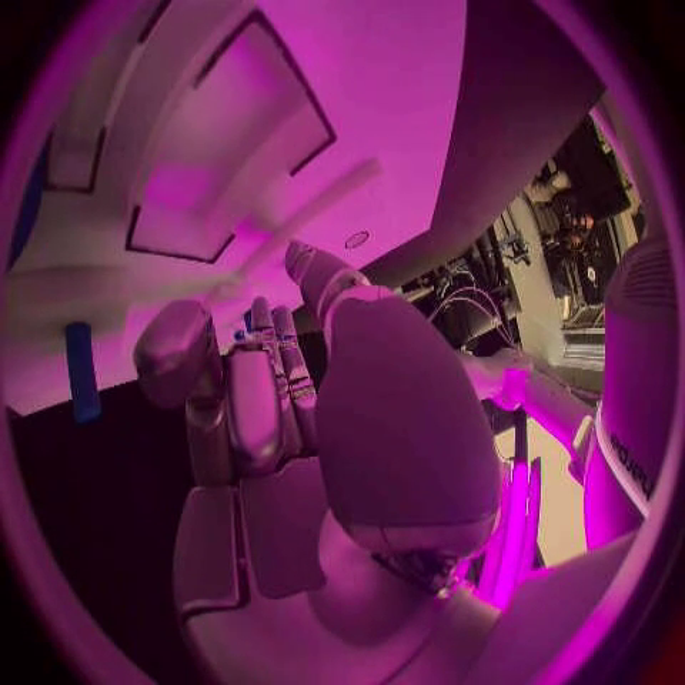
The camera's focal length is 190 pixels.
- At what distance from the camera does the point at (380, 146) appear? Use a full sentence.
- The z-distance from the camera to the point at (380, 146) is 7.8 centimeters.
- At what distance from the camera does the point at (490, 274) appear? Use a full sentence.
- The z-distance from the camera to the point at (490, 274) is 46.5 centimeters.
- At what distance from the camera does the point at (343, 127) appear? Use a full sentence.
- The z-distance from the camera to the point at (343, 127) is 6.2 centimeters.
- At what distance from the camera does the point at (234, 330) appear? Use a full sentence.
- The z-distance from the camera to the point at (234, 330) is 22.4 centimeters.
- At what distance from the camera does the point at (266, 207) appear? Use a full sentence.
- The z-distance from the camera to the point at (266, 207) is 8.5 centimeters.
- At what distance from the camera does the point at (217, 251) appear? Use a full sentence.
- The z-distance from the camera to the point at (217, 251) is 7.0 centimeters.
